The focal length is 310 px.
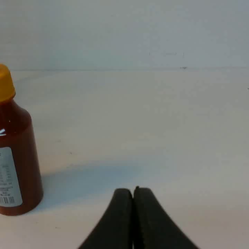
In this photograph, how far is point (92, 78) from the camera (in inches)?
22.40

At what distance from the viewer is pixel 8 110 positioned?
0.253m

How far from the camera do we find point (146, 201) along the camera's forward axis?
0.101 m

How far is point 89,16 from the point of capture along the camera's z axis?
54.2cm

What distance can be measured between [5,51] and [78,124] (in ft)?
0.767

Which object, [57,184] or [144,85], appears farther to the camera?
[144,85]

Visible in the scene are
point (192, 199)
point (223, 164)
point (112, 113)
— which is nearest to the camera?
point (192, 199)

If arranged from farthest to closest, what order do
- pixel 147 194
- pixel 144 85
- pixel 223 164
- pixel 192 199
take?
1. pixel 144 85
2. pixel 223 164
3. pixel 192 199
4. pixel 147 194

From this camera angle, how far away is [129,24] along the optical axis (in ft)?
1.811

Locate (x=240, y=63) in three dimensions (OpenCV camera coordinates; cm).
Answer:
(22.2, -11.7, 60.5)

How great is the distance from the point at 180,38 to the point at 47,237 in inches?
16.59

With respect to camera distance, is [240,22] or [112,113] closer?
[112,113]

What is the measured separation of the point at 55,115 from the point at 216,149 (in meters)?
0.233

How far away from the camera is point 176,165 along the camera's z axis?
14.71 inches

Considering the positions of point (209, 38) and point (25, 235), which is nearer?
point (25, 235)

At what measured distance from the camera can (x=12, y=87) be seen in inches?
9.97

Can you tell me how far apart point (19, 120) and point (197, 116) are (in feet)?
0.937

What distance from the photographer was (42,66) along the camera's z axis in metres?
0.588

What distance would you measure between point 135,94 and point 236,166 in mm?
212

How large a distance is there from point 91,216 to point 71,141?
5.03 inches

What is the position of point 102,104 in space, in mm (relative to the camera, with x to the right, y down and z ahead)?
(-35, -31, 491)

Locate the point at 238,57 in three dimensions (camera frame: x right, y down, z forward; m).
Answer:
(0.215, -0.127, 0.596)

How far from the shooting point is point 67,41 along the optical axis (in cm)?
56.5
